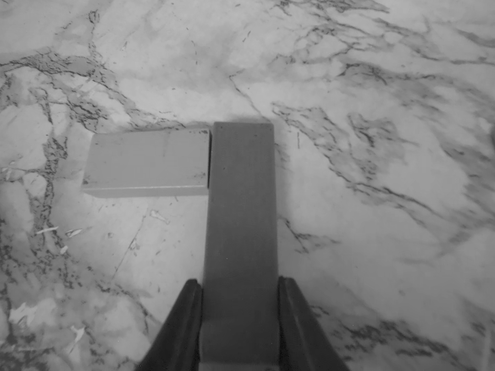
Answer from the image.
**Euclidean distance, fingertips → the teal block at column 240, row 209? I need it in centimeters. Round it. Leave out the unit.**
3

